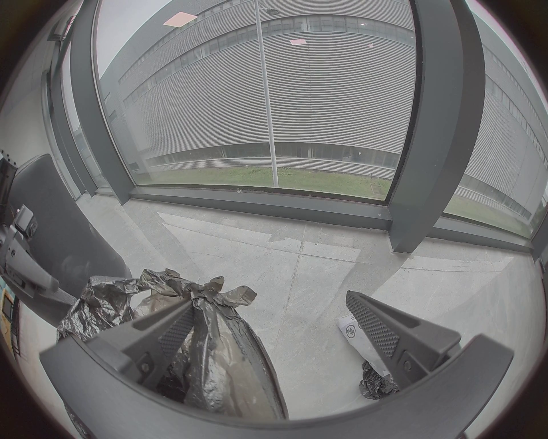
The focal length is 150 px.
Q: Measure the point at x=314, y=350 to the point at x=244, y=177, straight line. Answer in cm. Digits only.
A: 53.4
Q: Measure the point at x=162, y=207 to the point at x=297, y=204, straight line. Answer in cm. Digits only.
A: 63.4
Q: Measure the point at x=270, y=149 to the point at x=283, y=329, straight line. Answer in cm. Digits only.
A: 47.8
